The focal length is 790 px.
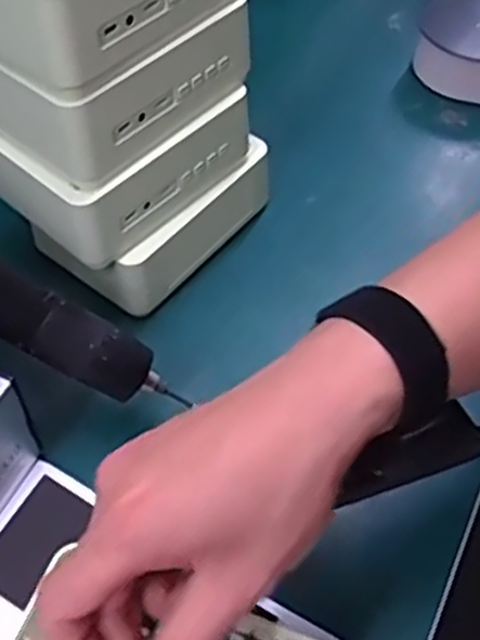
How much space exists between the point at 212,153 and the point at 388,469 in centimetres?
23.0

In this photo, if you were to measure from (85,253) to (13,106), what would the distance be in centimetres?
9.0

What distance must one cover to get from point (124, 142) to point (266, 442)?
0.204 meters

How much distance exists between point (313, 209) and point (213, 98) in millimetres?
143

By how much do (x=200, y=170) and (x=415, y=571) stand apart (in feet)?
0.841

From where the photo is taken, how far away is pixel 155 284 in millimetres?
485

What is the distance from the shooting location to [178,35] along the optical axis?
408 mm

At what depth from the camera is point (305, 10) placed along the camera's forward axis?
0.740 metres

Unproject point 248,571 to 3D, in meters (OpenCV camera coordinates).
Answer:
(0.003, 0.088, 0.287)

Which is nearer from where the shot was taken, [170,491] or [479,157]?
[170,491]

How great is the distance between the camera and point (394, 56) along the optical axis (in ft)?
2.215

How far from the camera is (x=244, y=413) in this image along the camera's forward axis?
293mm

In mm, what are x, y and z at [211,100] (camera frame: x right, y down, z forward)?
(-17, -130, 456)

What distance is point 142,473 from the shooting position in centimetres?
28.6

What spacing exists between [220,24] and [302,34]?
326 mm

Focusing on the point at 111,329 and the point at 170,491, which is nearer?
the point at 170,491

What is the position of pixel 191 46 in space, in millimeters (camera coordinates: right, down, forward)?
(-27, -151, 422)

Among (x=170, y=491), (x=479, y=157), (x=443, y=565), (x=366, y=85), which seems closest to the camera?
(x=170, y=491)

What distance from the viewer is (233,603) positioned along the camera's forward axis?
28.9 centimetres

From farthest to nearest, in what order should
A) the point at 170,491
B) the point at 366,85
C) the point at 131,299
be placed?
the point at 366,85, the point at 131,299, the point at 170,491

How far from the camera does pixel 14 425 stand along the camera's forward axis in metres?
0.444

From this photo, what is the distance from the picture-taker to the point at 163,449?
11.39 inches
